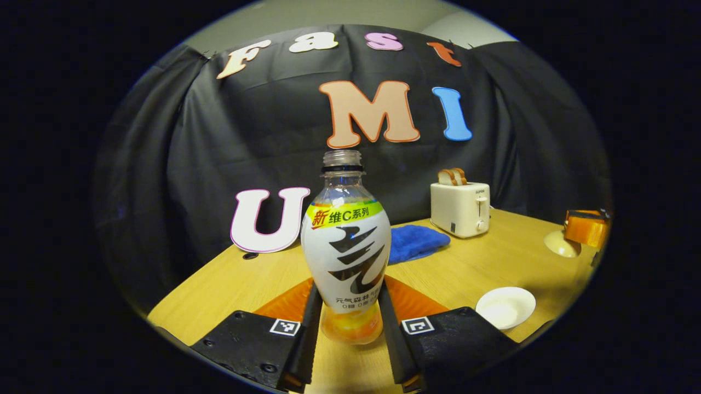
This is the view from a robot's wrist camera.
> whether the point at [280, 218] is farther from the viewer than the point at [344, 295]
yes
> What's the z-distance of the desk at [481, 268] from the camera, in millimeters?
approx. 254 mm
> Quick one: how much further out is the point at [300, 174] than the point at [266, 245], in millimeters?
approx. 164 mm
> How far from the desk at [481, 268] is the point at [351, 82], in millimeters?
approx. 865 mm
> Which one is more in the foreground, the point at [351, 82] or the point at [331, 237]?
the point at [331, 237]
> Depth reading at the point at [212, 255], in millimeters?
approx. 585 mm
